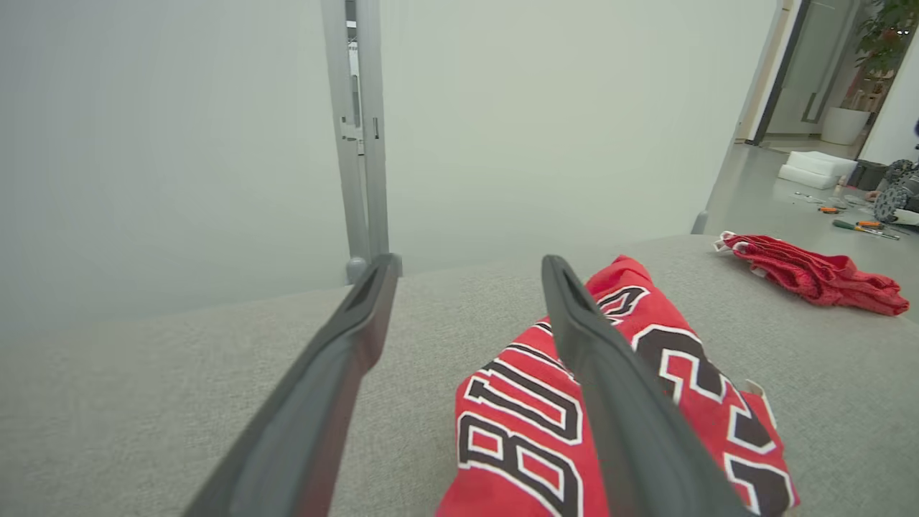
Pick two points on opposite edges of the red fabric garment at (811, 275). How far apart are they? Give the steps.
Real size ≈ 5.4 cm
Edges: (806, 299), (817, 253)
Size in pixels = √((817 − 806)² + (299 − 253)²) = 47 px
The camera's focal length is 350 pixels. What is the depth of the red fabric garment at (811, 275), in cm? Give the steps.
Depth = focal length × real size ÷ size in pixels = 350 × 5.4 ÷ 47 = 40.2 cm
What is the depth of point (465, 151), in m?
0.68
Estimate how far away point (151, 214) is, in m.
0.52
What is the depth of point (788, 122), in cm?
428.3
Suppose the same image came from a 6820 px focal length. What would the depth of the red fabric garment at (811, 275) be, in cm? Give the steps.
Depth = focal length × real size ÷ size in pixels = 6820 × 5.4 ÷ 47 = 783.6 cm
